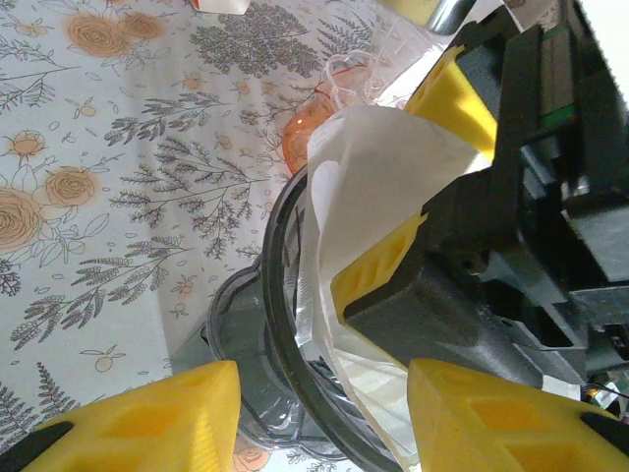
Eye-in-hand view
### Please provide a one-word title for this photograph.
Robotics

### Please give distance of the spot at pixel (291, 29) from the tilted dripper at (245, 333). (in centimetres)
38.5 centimeters

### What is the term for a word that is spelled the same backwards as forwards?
A palindrome

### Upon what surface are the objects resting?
The objects are resting on a table covered with a light-coloured cloth.

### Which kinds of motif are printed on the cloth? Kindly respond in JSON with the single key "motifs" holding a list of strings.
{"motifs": ["flowers", "leafy sprigs"]}

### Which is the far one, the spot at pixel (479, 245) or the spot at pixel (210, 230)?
the spot at pixel (210, 230)

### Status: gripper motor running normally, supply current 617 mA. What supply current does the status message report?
The reported supply current is 617 mA.

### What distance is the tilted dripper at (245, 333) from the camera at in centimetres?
16.0 centimeters

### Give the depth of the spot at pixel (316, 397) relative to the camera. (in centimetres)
9.2 centimeters

